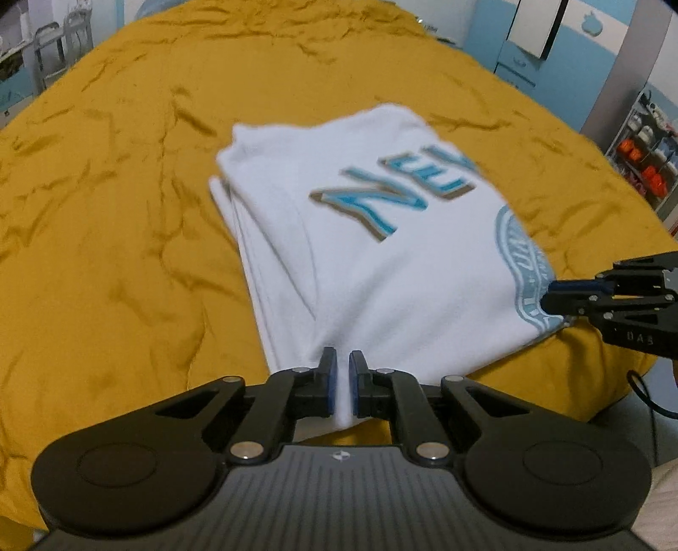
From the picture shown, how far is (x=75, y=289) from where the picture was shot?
0.161 m

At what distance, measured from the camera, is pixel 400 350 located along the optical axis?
0.162 metres

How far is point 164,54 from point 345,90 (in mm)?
608

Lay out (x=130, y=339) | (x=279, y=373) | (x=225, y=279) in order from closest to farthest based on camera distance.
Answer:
(x=279, y=373) < (x=130, y=339) < (x=225, y=279)

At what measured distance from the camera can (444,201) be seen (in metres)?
0.237

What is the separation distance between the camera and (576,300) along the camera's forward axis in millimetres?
176

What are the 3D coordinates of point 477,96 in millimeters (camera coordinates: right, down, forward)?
(284, -397, 534)

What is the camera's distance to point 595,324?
0.523 ft

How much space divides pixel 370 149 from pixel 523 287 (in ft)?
0.624

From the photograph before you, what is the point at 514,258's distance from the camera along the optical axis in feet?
0.652

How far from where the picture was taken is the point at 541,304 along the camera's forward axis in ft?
0.654

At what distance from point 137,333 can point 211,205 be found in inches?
4.97

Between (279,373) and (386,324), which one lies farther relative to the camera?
(386,324)

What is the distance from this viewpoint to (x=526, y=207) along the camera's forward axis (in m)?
0.301

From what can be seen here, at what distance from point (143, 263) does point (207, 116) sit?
10.64 inches

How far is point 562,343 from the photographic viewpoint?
0.193 m

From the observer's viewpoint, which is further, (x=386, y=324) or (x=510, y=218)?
(x=510, y=218)

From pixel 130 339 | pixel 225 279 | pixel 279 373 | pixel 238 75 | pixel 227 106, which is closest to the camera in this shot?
pixel 279 373

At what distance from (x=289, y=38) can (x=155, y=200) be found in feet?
2.671

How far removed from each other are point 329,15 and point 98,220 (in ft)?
4.268

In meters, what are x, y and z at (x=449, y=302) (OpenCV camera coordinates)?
(0.062, 0.009, 0.176)

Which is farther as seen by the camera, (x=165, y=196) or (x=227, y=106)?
(x=227, y=106)

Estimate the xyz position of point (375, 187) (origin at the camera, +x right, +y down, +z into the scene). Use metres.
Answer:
(0.027, -0.079, 0.245)
